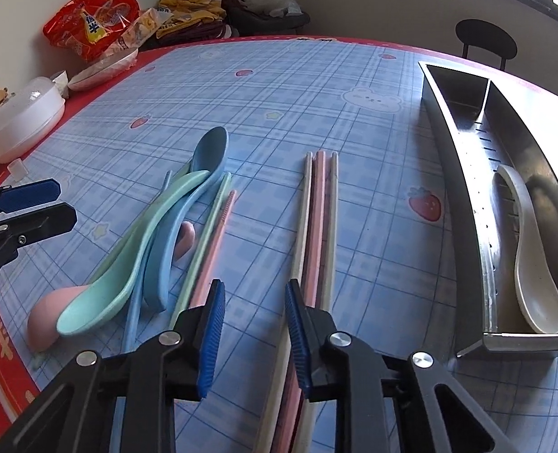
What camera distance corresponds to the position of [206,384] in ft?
0.220

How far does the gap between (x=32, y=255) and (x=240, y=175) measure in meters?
0.209

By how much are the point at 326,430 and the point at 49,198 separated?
0.796ft

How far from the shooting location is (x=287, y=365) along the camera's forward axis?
0.386ft

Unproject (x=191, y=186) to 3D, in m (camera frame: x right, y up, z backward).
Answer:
(-0.058, 0.027, -0.177)

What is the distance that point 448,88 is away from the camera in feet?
0.786

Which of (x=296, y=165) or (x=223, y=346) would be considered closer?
(x=223, y=346)

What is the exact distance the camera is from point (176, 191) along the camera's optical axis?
0.555 ft

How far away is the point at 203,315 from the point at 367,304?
8.4cm

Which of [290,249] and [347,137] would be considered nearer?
[290,249]

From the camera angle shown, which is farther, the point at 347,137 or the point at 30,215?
the point at 347,137

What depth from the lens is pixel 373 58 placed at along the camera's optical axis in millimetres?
348

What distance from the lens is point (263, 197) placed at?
0.622 ft

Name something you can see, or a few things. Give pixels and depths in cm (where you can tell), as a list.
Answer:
- metal tray (458, 167): 13.8 cm
- white spoon (535, 272)

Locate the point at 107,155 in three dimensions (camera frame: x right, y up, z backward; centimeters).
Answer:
(-19.1, 8.0, -26.2)

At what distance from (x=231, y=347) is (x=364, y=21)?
1.246m

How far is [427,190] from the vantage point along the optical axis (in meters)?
0.176

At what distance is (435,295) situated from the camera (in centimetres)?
13.0
